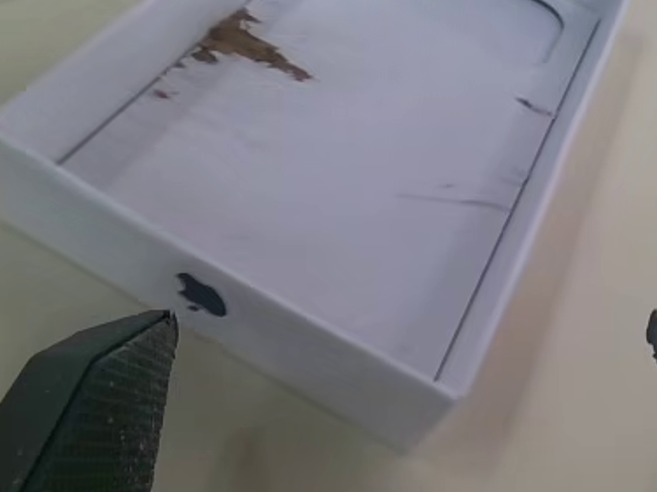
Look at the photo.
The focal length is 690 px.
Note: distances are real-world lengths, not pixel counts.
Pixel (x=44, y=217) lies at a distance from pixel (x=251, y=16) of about 9.2 cm.
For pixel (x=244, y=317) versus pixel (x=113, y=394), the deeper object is pixel (x=244, y=317).
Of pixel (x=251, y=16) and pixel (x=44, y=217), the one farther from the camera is pixel (x=251, y=16).
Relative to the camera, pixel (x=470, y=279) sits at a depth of 16.6 cm.
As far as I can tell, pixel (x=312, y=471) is 13.1 cm from the camera.
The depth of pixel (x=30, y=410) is 6.6 cm.
